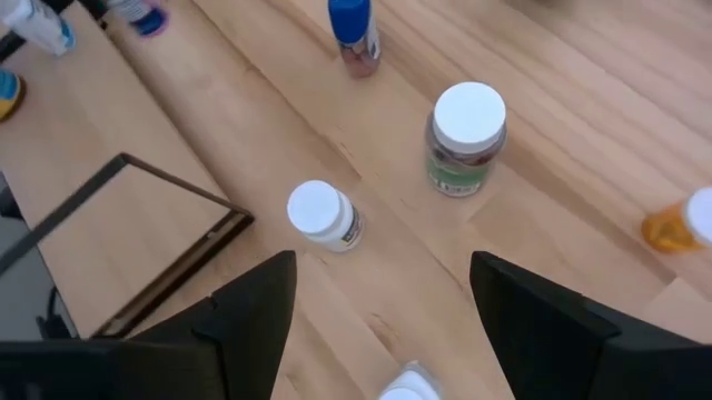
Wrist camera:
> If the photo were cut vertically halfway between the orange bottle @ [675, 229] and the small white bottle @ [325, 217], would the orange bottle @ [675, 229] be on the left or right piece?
right
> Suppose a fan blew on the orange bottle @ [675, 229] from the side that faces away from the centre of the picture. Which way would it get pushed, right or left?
left
